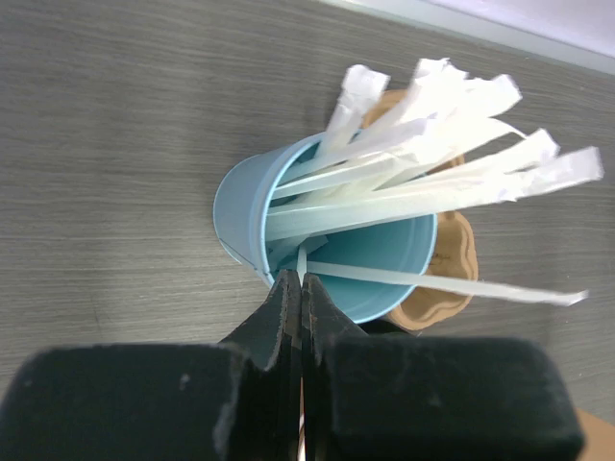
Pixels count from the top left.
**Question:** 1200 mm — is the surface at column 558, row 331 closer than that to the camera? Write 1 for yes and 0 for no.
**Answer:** 1

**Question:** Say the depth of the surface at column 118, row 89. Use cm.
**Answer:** 28.7 cm.

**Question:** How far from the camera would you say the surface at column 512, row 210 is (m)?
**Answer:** 0.454 m.

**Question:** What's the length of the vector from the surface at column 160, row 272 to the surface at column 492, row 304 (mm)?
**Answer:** 380 mm.

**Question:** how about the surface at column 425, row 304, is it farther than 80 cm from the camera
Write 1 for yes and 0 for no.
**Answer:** 0

